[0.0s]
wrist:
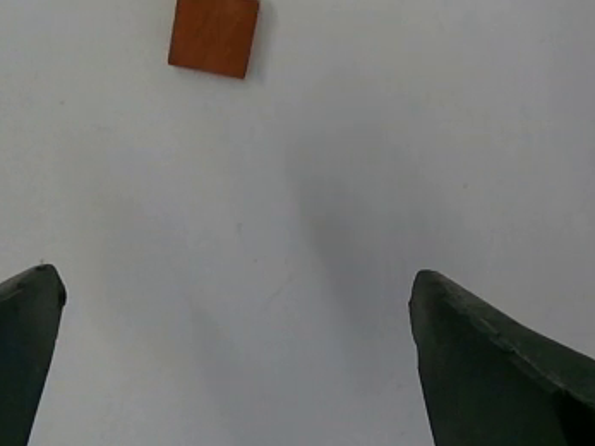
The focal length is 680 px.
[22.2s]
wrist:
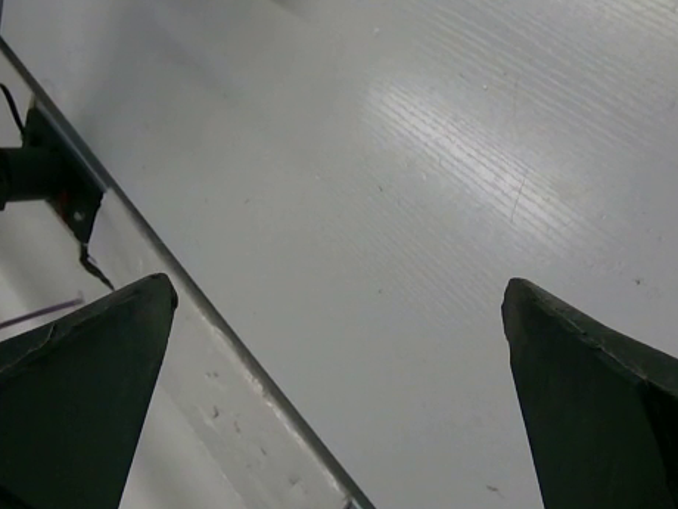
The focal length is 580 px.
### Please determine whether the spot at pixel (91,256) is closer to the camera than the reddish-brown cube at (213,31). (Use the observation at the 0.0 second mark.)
Nope

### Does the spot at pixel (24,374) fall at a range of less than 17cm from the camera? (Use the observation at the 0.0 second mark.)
Yep

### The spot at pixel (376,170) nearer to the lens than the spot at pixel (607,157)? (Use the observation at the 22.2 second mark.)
Nope

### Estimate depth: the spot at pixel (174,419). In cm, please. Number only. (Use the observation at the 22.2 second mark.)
61.0

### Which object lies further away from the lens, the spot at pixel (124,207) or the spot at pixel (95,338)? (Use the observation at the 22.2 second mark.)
spot at pixel (124,207)

